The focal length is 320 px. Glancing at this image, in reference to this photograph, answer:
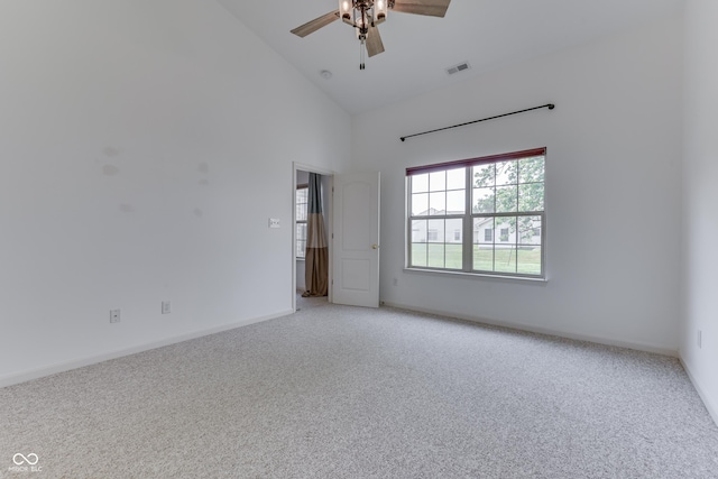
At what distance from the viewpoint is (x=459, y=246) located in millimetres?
4320

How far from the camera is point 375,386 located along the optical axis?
7.73 ft

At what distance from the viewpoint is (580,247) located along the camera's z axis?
3350 mm

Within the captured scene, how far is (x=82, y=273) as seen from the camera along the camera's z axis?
2729 mm

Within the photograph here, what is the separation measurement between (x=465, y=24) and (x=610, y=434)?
3.66 meters

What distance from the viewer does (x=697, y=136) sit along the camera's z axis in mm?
2432

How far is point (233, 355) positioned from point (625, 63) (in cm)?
471

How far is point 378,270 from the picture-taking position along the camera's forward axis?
4.88 metres

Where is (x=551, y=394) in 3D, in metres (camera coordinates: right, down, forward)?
(1.36, 1.09, 2.25)

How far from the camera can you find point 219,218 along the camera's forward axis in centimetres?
369

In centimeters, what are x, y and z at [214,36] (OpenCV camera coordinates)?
(-164, -231, 362)

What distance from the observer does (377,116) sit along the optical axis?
5.07 meters

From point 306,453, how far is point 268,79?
419 centimetres

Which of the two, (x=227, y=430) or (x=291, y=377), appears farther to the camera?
(x=291, y=377)

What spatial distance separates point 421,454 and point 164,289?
113 inches

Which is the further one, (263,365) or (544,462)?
(263,365)

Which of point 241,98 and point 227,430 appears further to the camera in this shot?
point 241,98

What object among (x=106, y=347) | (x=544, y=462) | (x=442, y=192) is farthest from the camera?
(x=442, y=192)

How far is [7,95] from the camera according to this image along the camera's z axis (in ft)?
7.83

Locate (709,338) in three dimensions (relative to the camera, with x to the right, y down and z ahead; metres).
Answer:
(2.34, 0.66, 2.13)

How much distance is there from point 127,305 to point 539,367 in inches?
147

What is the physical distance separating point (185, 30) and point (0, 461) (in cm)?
377

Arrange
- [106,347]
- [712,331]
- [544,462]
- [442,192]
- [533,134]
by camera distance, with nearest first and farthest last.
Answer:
[544,462]
[712,331]
[106,347]
[533,134]
[442,192]
